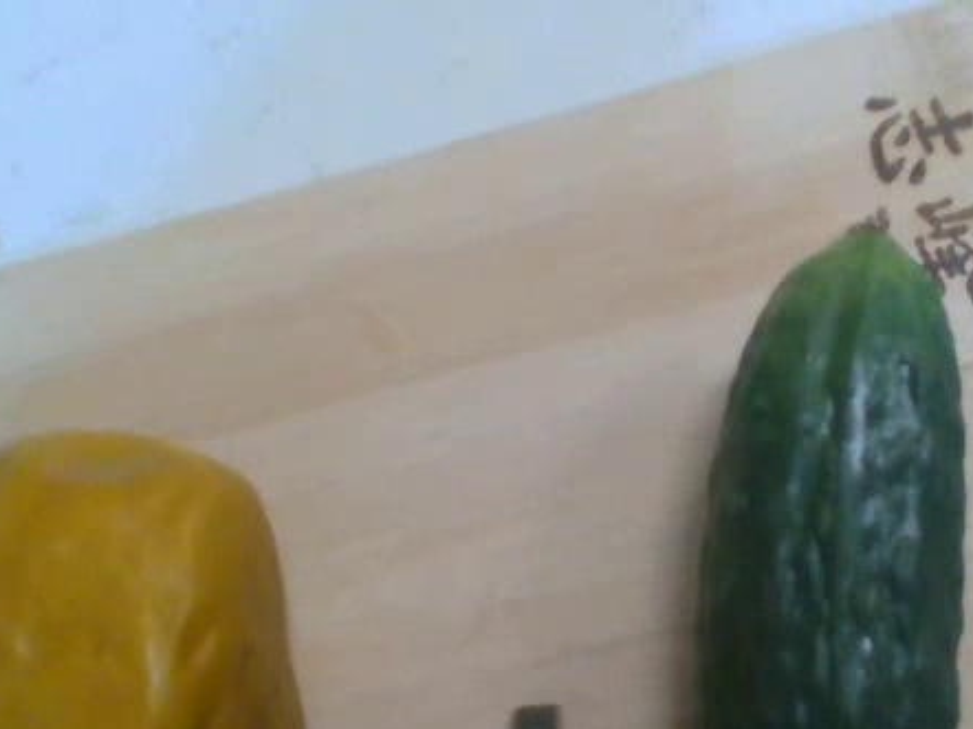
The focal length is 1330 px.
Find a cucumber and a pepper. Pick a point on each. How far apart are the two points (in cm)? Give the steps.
Cucumber: at (833, 642), depth ≈ 18.7 cm
Pepper: at (73, 716), depth ≈ 19.2 cm
Gap across the image ≈ 10.8 cm
Depth gap = 19.2 - 18.7 = 0.5 cm
Total distance = sqrt(gap across the image^2 + depth gap^2) = sqrt(10.8^2 + 0.5^2) = 10.8 cm
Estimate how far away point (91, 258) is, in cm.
27.2
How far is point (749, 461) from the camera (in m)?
0.20
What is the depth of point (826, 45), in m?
0.26
